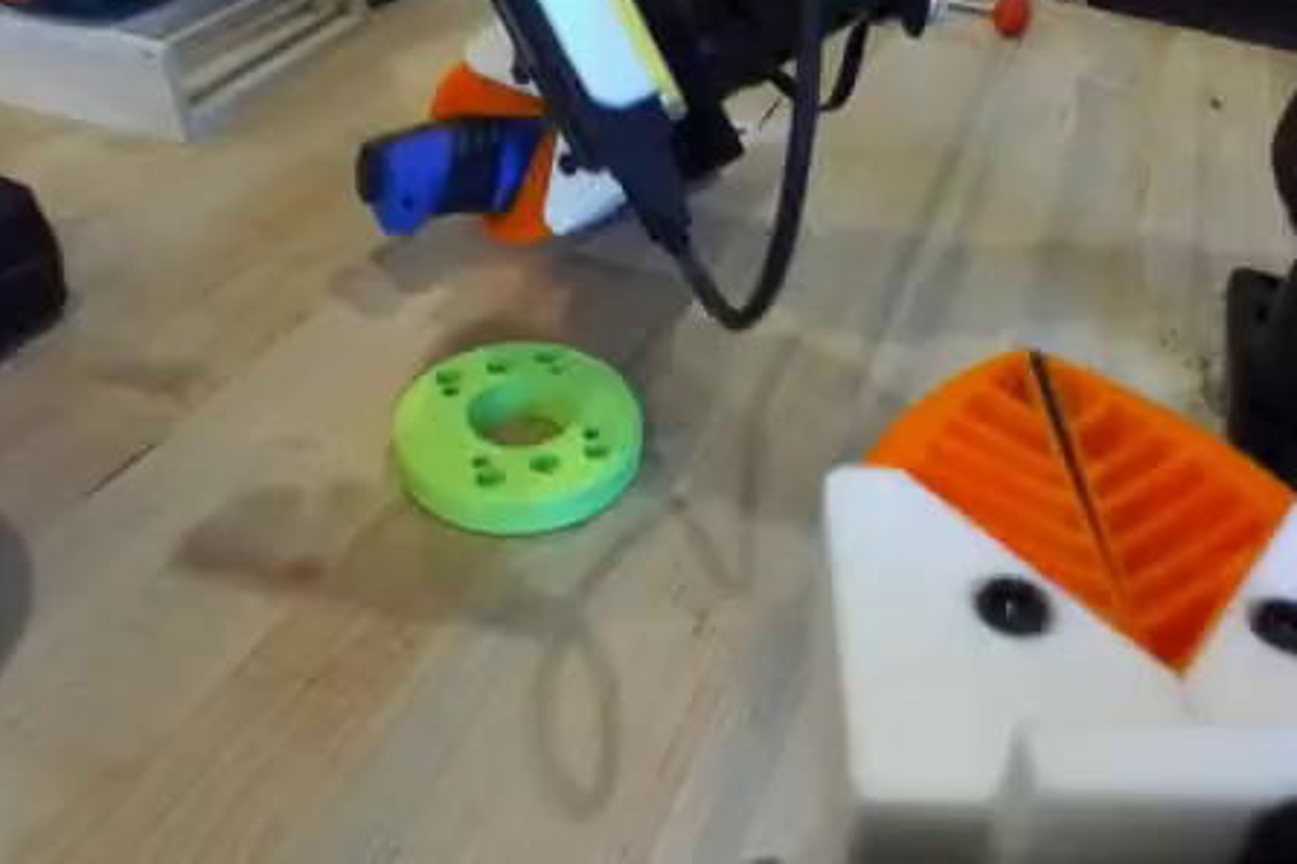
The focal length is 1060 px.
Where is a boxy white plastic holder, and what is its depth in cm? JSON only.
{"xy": [149, 77], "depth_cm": 52.9}
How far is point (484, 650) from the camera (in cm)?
32.9
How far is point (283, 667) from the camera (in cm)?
31.7
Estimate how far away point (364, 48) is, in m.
0.665
